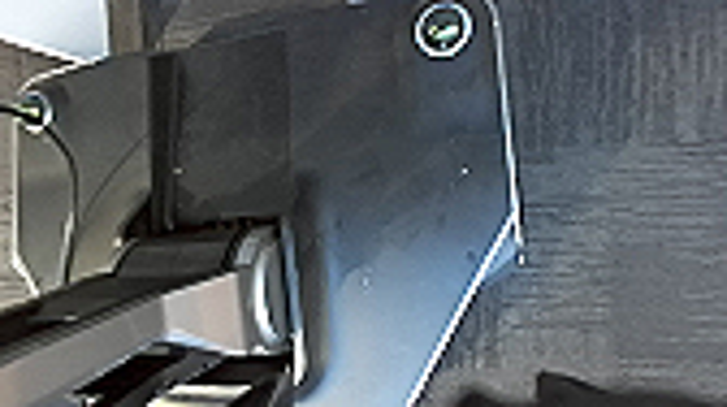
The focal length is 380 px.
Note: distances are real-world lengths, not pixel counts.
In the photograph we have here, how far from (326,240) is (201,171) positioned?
0.667 feet

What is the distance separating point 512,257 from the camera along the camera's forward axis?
0.39 m

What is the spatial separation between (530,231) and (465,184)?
32.1 cm

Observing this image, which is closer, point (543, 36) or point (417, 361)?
point (417, 361)

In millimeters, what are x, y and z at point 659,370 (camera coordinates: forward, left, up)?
(624, -512, -272)

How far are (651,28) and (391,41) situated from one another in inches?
18.25

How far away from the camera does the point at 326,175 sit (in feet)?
1.40

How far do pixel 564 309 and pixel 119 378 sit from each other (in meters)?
0.64

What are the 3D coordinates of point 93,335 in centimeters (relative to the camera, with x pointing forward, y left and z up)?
(21.5, 14.9, -7.4)

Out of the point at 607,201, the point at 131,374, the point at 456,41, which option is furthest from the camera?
the point at 607,201

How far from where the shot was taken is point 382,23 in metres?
0.41

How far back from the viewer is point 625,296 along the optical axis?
62.2 cm

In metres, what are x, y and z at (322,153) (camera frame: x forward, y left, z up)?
(0.428, 0.035, 0.060)

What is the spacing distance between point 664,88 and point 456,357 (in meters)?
0.56

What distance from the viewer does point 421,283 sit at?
1.302ft

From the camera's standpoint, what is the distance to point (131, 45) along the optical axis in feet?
2.61

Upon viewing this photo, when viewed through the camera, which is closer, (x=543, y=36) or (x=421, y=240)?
(x=421, y=240)

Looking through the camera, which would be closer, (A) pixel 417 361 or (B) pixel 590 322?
(A) pixel 417 361

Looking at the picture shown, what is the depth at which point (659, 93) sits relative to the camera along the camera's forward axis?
23.17 inches

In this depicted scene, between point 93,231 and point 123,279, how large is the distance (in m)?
0.20

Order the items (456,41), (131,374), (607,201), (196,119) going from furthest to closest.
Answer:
(607,201) → (196,119) → (456,41) → (131,374)

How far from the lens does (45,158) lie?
1.711 ft

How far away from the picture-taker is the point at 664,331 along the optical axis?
616mm
